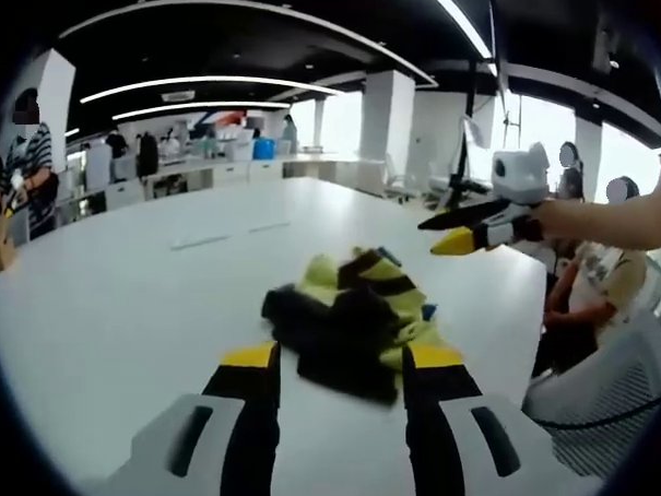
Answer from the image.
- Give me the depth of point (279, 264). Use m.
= 0.38
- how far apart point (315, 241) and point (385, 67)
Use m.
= 4.65
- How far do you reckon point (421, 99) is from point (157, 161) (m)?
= 4.96
